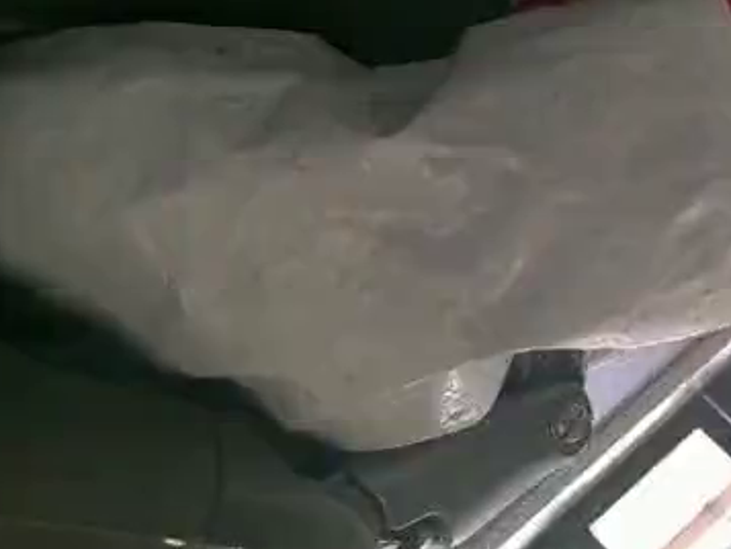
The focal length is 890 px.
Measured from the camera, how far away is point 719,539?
2401 mm

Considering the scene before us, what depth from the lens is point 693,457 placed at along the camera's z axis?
2.540 meters

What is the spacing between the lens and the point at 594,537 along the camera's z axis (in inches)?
100.00

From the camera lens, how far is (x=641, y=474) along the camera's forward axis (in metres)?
2.582
